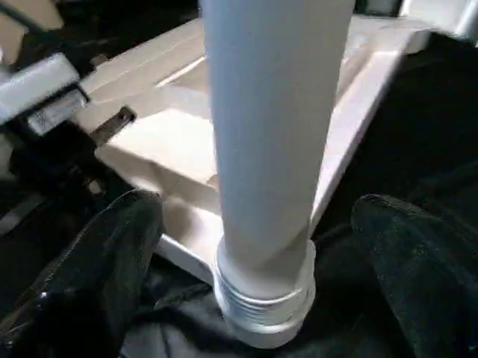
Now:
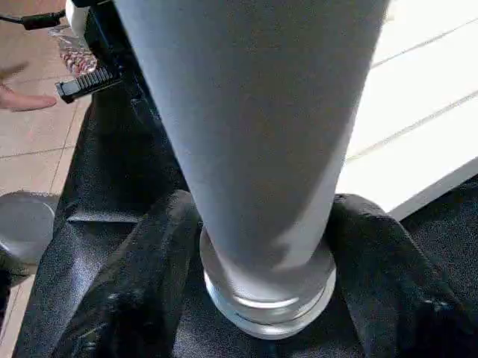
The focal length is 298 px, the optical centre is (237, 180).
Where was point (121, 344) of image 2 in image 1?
on the gripper
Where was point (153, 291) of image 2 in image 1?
on the gripper
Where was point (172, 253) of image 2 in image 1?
on the gripper
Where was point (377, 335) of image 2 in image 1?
on the gripper
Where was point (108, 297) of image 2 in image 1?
on the gripper
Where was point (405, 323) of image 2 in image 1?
on the gripper
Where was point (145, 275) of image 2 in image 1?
on the gripper
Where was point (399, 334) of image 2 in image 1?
on the gripper
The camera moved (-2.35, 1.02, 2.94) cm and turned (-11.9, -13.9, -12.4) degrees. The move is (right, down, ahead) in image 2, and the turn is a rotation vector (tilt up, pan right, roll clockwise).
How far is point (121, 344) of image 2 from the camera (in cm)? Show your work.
In image 1: it moves with the camera, so can't triangulate
Depth by eye: about 5.6 cm
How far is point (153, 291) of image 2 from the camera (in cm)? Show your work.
In image 1: it moves with the camera, so can't triangulate
Depth by eye: about 6.2 cm
